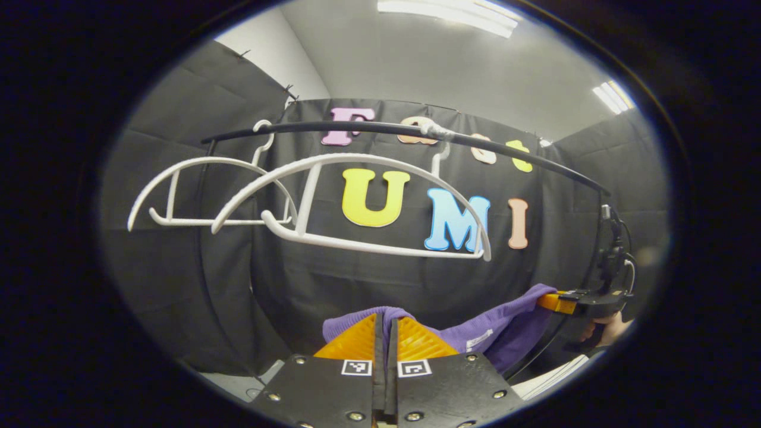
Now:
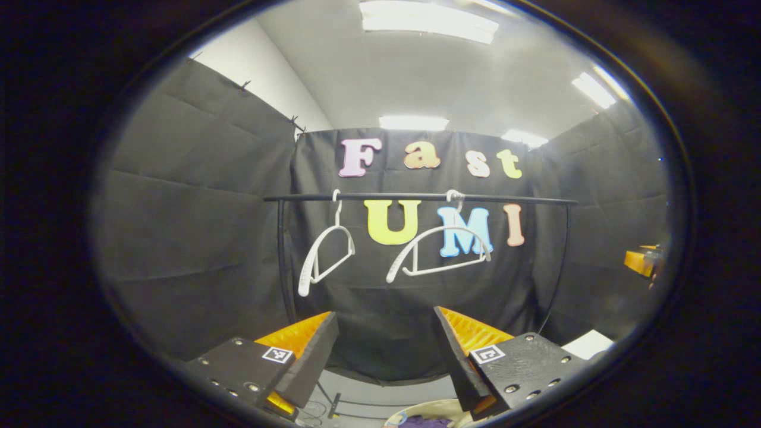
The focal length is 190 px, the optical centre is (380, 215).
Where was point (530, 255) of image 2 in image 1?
[531, 262]
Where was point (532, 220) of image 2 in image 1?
[538, 222]
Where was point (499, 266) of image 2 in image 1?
[495, 271]
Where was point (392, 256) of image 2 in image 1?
[364, 240]
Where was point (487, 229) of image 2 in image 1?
[486, 223]
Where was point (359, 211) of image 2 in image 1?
[335, 182]
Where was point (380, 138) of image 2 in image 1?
[374, 109]
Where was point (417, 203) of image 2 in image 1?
[405, 180]
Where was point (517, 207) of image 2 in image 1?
[524, 203]
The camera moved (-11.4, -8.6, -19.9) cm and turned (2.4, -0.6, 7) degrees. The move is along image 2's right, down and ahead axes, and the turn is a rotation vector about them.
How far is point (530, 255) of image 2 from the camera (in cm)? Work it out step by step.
In image 1: (531, 262)
Lens distortion: too large to triangulate
Depth by eye ~ 100.2 cm
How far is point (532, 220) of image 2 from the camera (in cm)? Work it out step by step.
In image 1: (538, 222)
Lens distortion: too large to triangulate
Depth by eye ~ 103.8 cm
